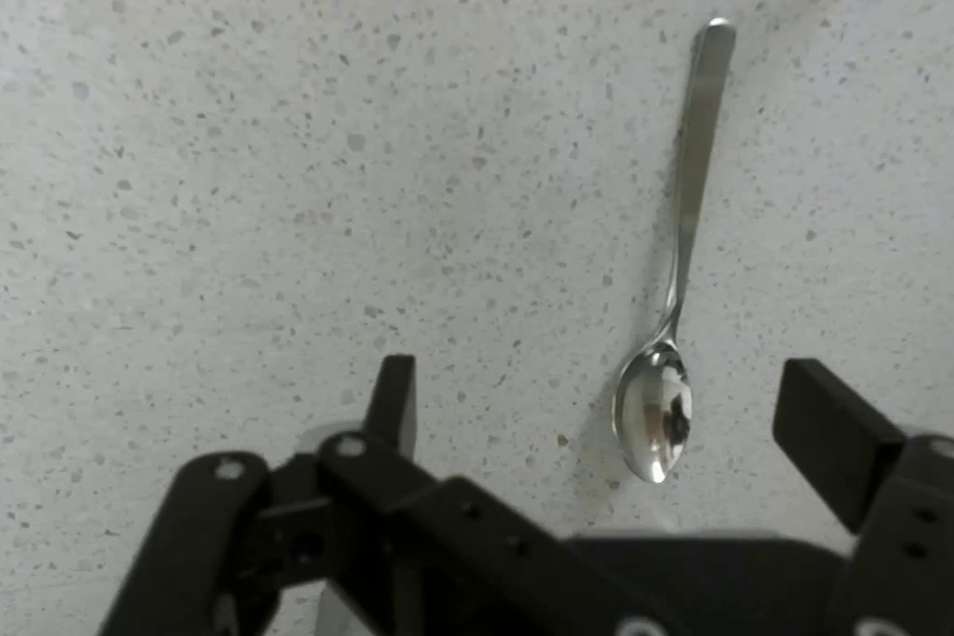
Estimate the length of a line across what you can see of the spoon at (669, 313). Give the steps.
True size ≈ 16.2 cm
Opposite edges: (640, 478), (721, 19)
Size in the image = sqrt((721 - 640)^2 + (478 - 19)^2) = 466 px
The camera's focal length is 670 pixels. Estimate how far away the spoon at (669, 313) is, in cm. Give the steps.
Depth = focal length * true size / size in the image = 670 * 16.2 / 466 = 23.3 cm
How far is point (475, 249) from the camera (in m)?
0.224
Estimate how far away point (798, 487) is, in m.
0.312
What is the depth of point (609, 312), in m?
0.247
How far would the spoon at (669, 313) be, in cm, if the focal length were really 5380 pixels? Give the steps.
Depth = focal length * true size / size in the image = 5380 * 16.2 / 466 = 187.0 cm
